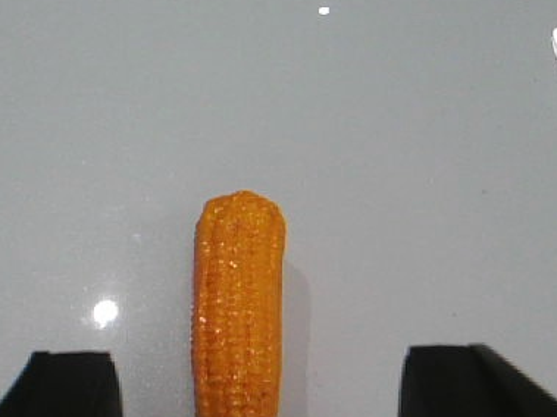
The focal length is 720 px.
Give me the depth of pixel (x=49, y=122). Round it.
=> 18in
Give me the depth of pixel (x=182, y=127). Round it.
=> 18in
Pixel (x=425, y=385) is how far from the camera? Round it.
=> 4in
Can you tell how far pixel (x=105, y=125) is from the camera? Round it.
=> 18in
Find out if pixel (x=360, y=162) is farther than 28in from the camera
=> no
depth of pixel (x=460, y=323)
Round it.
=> 14in
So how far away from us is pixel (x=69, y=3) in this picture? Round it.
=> 21in
